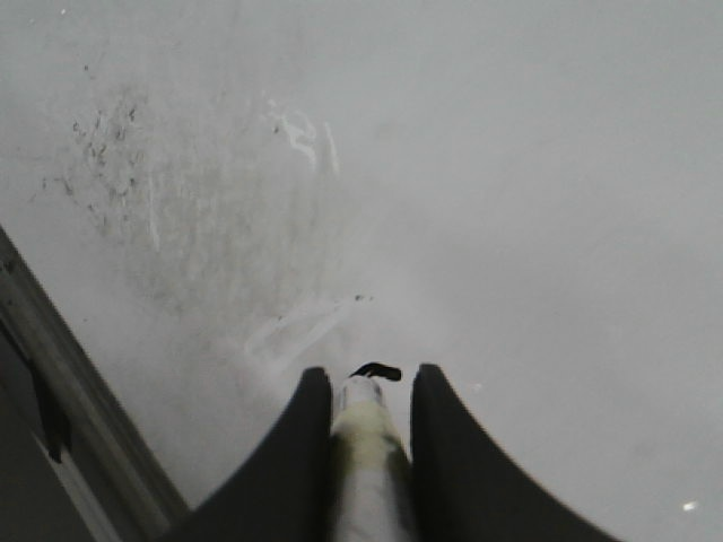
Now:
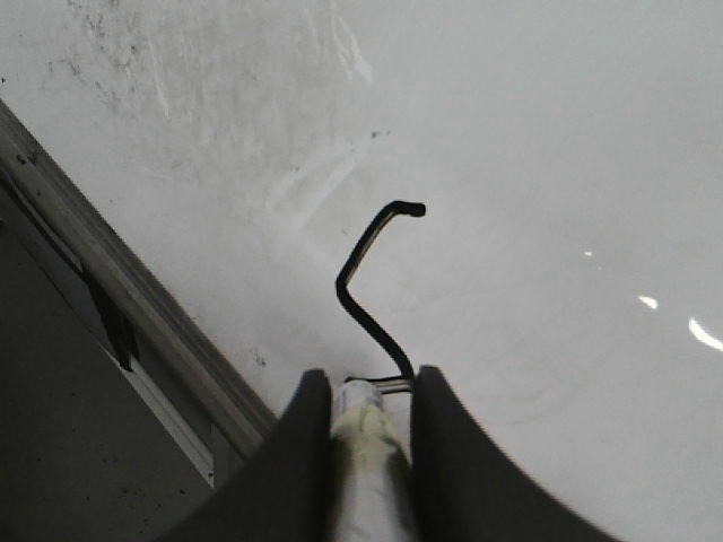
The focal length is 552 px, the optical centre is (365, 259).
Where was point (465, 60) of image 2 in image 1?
[445, 247]
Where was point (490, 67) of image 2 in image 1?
[467, 256]
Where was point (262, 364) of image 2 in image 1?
hidden
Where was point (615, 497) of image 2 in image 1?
out of view
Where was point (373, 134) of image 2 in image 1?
[357, 297]
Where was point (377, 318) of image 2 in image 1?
hidden
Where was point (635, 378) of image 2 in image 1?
out of view
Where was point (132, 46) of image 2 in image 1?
[131, 179]
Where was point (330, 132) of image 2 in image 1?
[315, 289]
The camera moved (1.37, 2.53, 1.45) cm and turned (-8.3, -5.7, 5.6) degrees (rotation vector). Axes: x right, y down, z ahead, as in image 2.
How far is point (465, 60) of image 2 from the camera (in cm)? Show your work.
Match in image 1: (445, 247)
Lens distortion: small
Corrected for the turn = (445, 247) rotated by (8.3, 5.7, -5.6) degrees = (498, 154)
Parallax in y = 154 - 60 = 94 px
Pixels from centre = 154 - 259 = -105 px
Depth = (focal length * move down - pixels from centre * move ahead) / parallax = (552 * 2.53 - (-105) * 1.45) / 94 = (1396.56 - (-152.25)) / 94 = 1548.81 / 94 = 16.5 cm
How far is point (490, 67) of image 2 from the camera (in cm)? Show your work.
Match in image 1: (467, 256)
Lens distortion: small
Corrected for the turn = (467, 256) rotated by (8.3, 5.7, -5.6) degrees = (522, 161)
Parallax in y = 161 - 67 = 94 px
Pixels from centre = 161 - 259 = -98 px
Depth = (focal length * move down - pixels from centre * move ahead) / parallax = (552 * 2.53 - (-98) * 1.45) / 94 = (1396.56 - (-142.1)) / 94 = 1538.66 / 94 = 16.4 cm
